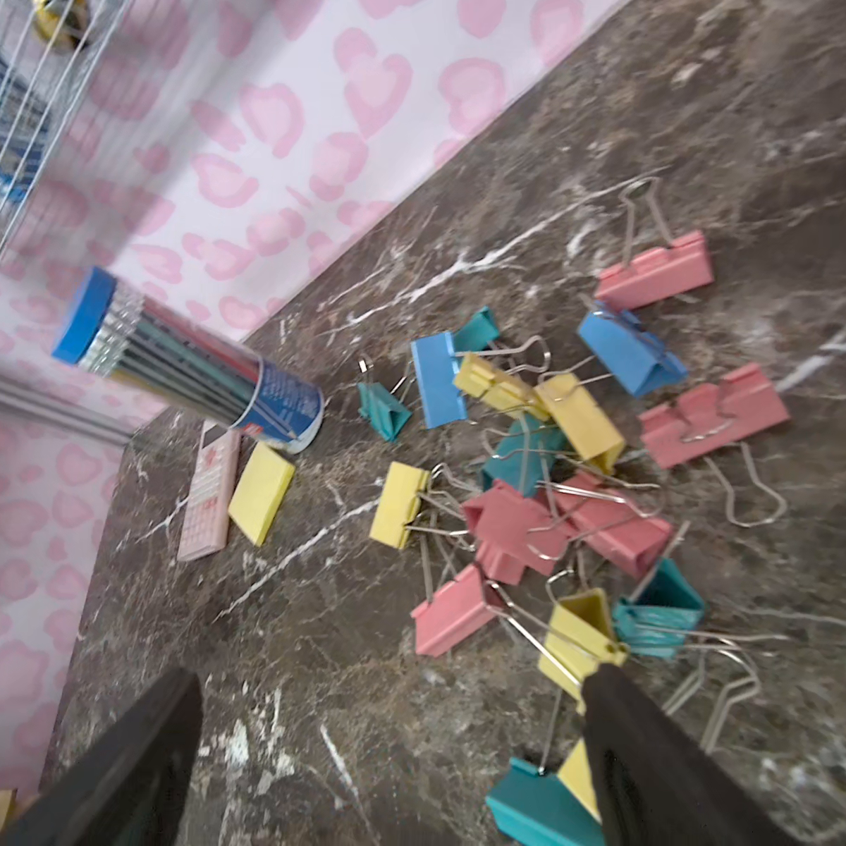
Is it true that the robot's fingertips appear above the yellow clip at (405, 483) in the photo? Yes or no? No.
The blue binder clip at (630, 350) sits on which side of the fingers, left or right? Right.
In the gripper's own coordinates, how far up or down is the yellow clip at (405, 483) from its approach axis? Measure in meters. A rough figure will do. Down: 0.09m.
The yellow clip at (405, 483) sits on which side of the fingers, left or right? Right.
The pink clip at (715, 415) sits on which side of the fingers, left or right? Right.
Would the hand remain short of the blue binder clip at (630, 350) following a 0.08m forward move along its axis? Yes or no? Yes.
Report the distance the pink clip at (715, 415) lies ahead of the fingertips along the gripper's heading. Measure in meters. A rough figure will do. 0.12m.
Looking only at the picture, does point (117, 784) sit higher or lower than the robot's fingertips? Lower.
